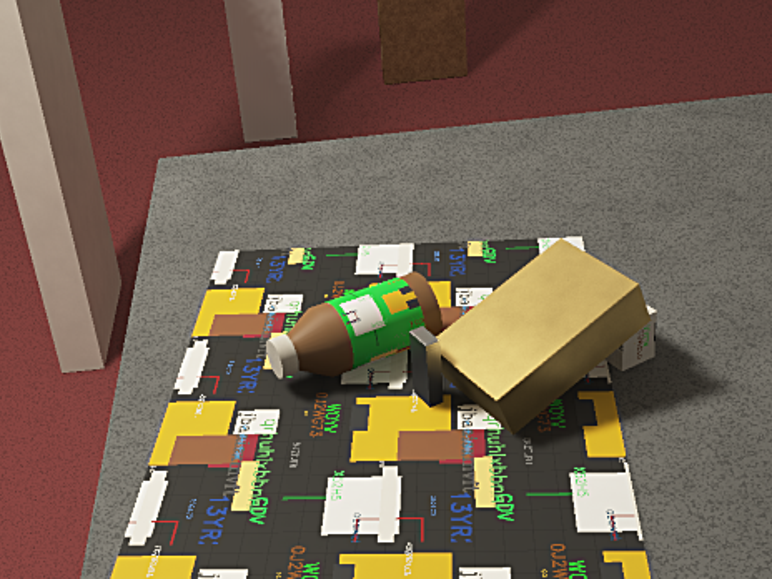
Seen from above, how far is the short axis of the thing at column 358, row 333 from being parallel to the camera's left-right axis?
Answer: approximately 64 deg
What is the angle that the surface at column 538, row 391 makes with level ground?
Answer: approximately 90 deg
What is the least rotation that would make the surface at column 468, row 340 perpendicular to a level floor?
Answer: approximately 70 deg
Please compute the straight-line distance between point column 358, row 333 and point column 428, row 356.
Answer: approximately 2.5 in
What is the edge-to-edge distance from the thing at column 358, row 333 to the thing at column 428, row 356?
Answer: approximately 1.3 in
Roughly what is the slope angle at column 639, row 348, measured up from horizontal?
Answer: approximately 90 deg
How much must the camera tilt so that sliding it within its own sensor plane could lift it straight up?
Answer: approximately 32 deg
